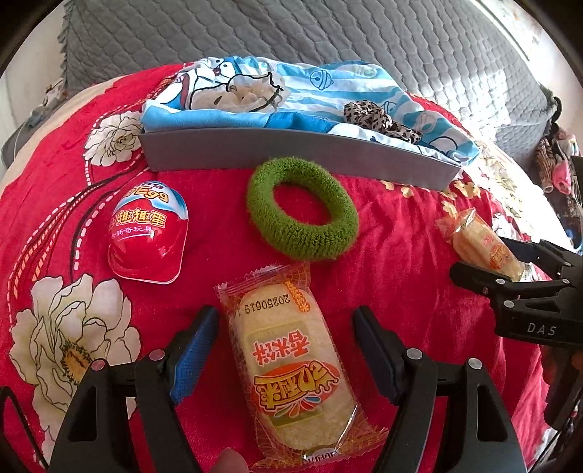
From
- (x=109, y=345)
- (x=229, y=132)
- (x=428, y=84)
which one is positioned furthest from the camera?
(x=428, y=84)

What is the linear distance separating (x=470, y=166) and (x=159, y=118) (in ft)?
1.266

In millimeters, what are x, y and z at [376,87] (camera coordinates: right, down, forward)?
(137, -252, 264)

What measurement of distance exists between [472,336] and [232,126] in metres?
0.228

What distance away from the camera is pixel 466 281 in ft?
0.403

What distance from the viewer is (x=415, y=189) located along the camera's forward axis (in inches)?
7.39

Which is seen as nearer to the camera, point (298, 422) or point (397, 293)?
point (298, 422)

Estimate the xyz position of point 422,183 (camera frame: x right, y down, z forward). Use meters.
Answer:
(0.136, -0.066, 0.191)

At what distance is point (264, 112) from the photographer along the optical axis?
0.477 feet

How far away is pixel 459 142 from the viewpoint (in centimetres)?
16.5

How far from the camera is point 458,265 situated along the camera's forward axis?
0.131m

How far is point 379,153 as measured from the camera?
0.163 m

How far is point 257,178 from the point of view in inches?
5.55

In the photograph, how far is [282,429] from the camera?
6.5 cm

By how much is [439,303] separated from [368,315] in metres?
0.068

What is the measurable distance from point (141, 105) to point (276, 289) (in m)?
0.300

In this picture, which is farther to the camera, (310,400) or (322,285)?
(322,285)
